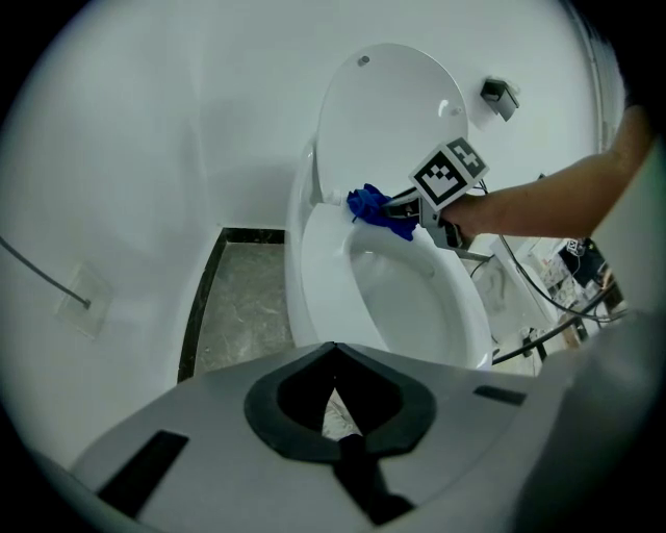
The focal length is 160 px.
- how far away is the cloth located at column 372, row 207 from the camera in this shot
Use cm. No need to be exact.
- 29 centimetres
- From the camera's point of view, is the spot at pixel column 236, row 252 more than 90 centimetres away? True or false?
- False
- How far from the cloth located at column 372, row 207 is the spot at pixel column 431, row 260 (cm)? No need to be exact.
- 19 centimetres
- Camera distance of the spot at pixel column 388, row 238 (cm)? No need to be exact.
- 35 centimetres
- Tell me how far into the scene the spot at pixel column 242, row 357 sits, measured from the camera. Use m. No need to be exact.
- 0.42 metres
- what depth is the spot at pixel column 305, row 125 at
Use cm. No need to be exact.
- 43 centimetres
